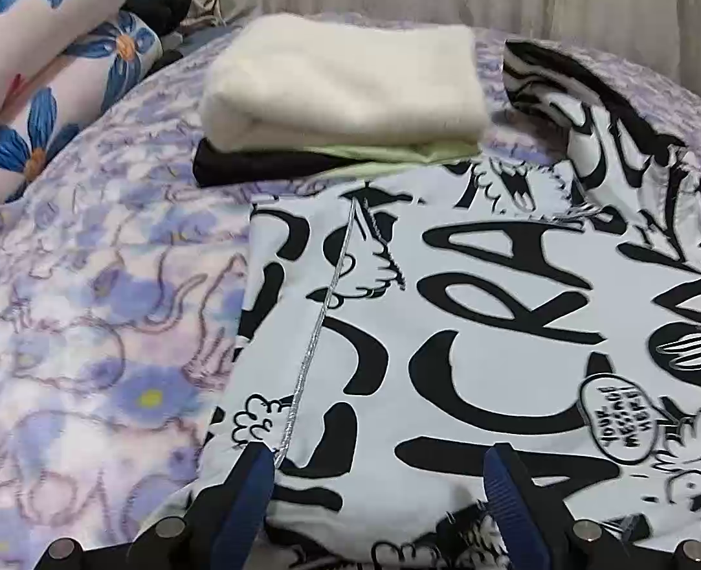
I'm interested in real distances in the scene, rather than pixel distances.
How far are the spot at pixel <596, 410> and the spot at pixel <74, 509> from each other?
10.4 in

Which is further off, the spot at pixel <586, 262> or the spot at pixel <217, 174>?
the spot at pixel <217, 174>

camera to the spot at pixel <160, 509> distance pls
5.4 in

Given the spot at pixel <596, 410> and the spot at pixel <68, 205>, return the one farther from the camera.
the spot at pixel <68, 205>

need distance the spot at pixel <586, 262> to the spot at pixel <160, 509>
10.9 in

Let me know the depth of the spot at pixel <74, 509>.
5.4 in

